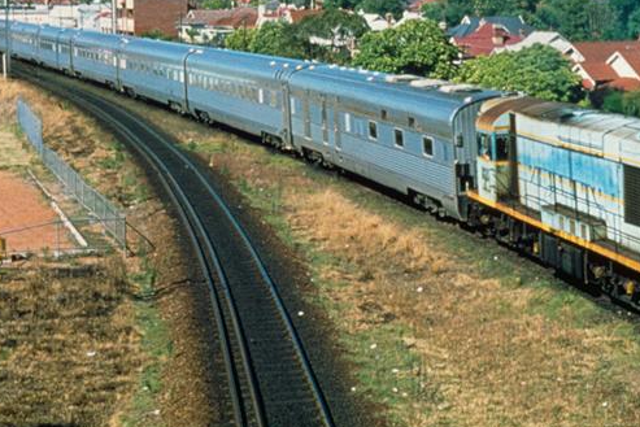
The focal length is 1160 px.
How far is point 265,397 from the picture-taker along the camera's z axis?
1912cm

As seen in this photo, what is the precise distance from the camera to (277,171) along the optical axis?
136 ft

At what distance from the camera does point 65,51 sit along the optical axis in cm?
7891

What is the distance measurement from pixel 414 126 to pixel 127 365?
12.7 meters

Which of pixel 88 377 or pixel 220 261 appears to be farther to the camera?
pixel 220 261

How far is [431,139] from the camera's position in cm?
3077

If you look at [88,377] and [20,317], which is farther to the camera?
[20,317]

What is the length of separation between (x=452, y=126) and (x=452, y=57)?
48.6m

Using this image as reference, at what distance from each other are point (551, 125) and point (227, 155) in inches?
894

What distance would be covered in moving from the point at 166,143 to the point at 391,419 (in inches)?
1285

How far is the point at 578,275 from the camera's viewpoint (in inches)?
950

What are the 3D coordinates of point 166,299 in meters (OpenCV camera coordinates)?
(-3.44, 1.92, 26.57)

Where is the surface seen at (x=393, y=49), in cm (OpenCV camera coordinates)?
(481, -1066, 7530)

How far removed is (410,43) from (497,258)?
159ft

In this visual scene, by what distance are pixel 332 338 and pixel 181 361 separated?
9.74 ft

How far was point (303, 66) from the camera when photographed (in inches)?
1716

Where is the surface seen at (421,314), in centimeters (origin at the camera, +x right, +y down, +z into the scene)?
(213, 213, 2441)

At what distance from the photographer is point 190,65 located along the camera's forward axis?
54562mm

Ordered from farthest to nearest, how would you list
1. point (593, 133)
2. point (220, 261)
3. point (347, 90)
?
point (347, 90) → point (220, 261) → point (593, 133)

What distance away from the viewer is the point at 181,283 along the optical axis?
90.1 feet

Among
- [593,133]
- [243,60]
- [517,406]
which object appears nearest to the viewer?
[517,406]

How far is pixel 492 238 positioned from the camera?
29.7 metres

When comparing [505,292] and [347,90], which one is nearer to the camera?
[505,292]
